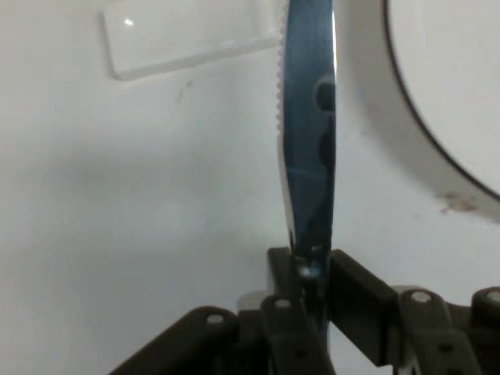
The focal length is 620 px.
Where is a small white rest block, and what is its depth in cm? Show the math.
Pixel: (188, 25)
Opposite edges: (109, 42), (274, 3)
Size in the image = sqrt((274 - 109)^2 + (42 - 3)^2) = 170 px
Real size ≈ 7.3 cm
Depth = focal length * real size / size in the image = 620 * 7.3 / 170 = 26.6 cm
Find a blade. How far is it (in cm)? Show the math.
Pixel: (306, 122)
Opposite edges: (279, 121), (334, 121)
Size in the image = 334 - 279 = 55 px
Real size ≈ 1.5 cm
Depth = focal length * real size / size in the image = 620 * 1.5 / 55 = 16.9 cm
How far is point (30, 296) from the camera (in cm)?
31.0
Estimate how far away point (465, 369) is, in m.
0.110
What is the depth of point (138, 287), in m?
0.297
